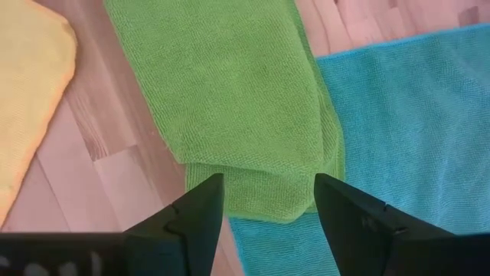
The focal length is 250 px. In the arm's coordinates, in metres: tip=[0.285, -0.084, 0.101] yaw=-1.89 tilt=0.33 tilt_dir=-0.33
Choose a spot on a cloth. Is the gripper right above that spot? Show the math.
Cloth: at (38, 43)
Spot straight below the gripper: (260, 161)
Error right in the image ≈ -0.189 m
Error up in the image ≈ 0.098 m
Image right, in the arm's axes = (cos(yaw), sin(yaw)) = (cos(-1.89), sin(-1.89)) = (-0.314, -0.949)
Image up, in the arm's axes = (-sin(yaw), cos(yaw)) = (0.949, -0.314)
Move = error right * image right + error up * image up = -0.189 * (-0.314, -0.949) + 0.098 * (0.949, -0.314) = (0.152, 0.149) m
New position = tip + move = (0.285, -0.084) + (0.152, 0.149) = (0.437, 0.065) m
Distance to move = sqrt(0.152^2 + 0.149^2) = 0.213 m
Lined up (within 0.02 m)? 0.213 >= 0.02, so no
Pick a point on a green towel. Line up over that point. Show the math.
Green towel: at (218, 54)
Spot straight below the gripper: (260, 161)
Error right in the image ≈ -0.032 m
Error up in the image ≈ 0.083 m
Image right, in the arm's axes = (cos(yaw), sin(yaw)) = (cos(-1.89), sin(-1.89)) = (-0.314, -0.949)
Image up, in the arm's axes = (-sin(yaw), cos(yaw)) = (0.949, -0.314)
Move = error right * image right + error up * image up = -0.032 * (-0.314, -0.949) + 0.083 * (0.949, -0.314) = (0.089, 0.004) m
New position = tip + move = (0.285, -0.084) + (0.089, 0.004) = (0.374, -0.080) m
Distance to move = sqrt(0.089^2 + 0.004^2) = 0.089 m
Lined up before the move (within 0.02 m)? 0.089 >= 0.02, so no
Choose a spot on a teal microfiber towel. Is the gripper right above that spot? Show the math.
Teal microfiber towel: at (409, 84)
Spot straight below the gripper: (260, 161)
Error right in the image ≈ 0.136 m
Error up in the image ≈ 0.065 m
Image right, in the arm's axes = (cos(yaw), sin(yaw)) = (cos(-1.89), sin(-1.89)) = (-0.314, -0.949)
Image up, in the arm's axes = (-sin(yaw), cos(yaw)) = (0.949, -0.314)
Move = error right * image right + error up * image up = 0.136 * (-0.314, -0.949) + 0.065 * (0.949, -0.314) = (0.019, -0.149) m
New position = tip + move = (0.285, -0.084) + (0.019, -0.149) = (0.304, -0.233) m
Distance to move = sqrt(0.019^2 + (-0.149)^2) = 0.150 m
Lined up (within 0.02 m)? 0.150 >= 0.02, so no
